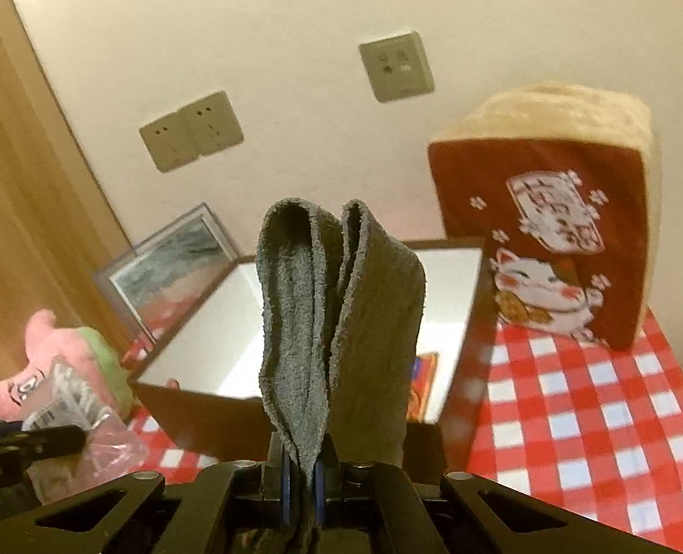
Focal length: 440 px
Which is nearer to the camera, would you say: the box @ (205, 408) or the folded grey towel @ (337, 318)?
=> The folded grey towel.
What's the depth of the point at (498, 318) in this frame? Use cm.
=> 50.4 cm.
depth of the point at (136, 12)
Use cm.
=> 56.5 cm.
